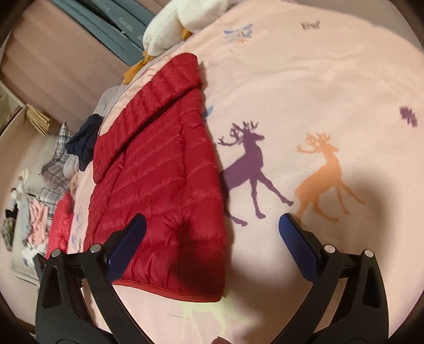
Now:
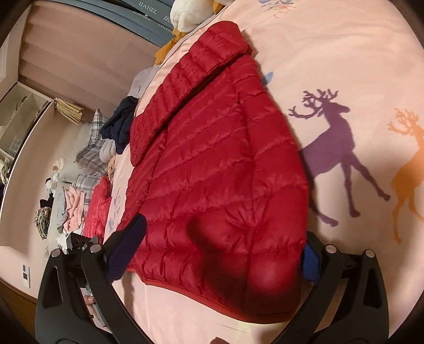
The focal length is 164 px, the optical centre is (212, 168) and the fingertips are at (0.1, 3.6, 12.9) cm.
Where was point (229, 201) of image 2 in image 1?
[166, 209]
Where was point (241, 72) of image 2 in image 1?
[187, 106]
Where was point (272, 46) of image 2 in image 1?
[220, 80]
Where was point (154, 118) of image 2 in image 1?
[116, 139]
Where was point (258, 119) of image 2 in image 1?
[192, 147]
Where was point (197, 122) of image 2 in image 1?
[149, 147]
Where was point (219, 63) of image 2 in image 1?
[172, 95]
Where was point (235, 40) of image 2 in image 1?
[189, 74]
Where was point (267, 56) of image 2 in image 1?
[213, 90]
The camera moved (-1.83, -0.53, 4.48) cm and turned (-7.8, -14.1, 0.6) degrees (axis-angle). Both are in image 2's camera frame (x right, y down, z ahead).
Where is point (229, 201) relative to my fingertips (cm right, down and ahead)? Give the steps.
In image 1: (166, 209)
Lens distortion: too large to triangulate
Depth: about 11.3 cm
Right of the camera = (x - centre x) * depth / focal length = (229 - 212) * 11.3 / 164 = 1.2 cm
Down from the camera = (y - centre y) * depth / focal length = (201 - 168) * 11.3 / 164 = 2.3 cm
Offset = (right, down, depth) - fingertips = (1.2, 2.3, 11.3) - (0.1, 3.6, 12.9) = (1.1, -1.3, -1.6) cm
Between the fingers? maybe
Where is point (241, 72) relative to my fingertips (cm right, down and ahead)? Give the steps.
In image 1: (187, 106)
Lens distortion: too large to triangulate
Depth: about 17.6 cm
Right of the camera: about 3.7 cm
Down from the camera: about -11.9 cm
Offset = (right, down, depth) - fingertips = (3.7, -11.9, 17.6) - (0.1, 3.6, 12.9) = (3.6, -15.5, 4.7) cm
Between the fingers? no
